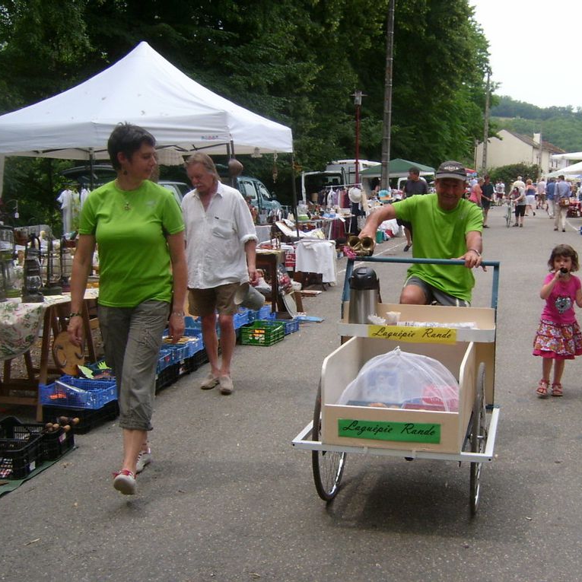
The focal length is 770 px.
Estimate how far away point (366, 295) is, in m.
4.58
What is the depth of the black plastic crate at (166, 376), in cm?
685.2
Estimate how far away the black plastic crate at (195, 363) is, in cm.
751.8
